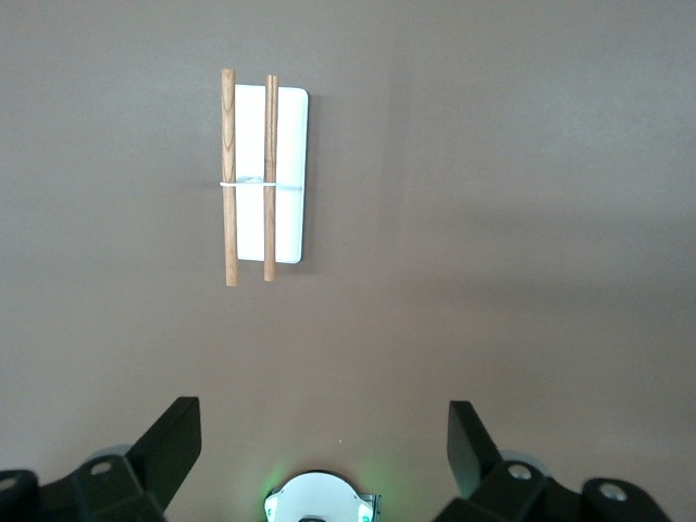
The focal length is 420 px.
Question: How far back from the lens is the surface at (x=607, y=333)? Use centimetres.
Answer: 63.0 centimetres

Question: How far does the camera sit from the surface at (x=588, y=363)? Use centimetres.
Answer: 64.4 centimetres

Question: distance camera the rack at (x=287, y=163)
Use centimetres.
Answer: 58.4 centimetres

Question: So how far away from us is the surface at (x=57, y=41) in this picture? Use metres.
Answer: 0.563 metres

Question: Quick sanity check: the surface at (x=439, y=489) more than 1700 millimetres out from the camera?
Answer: No

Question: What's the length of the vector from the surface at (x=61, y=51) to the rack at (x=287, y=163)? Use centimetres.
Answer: 33.9 centimetres

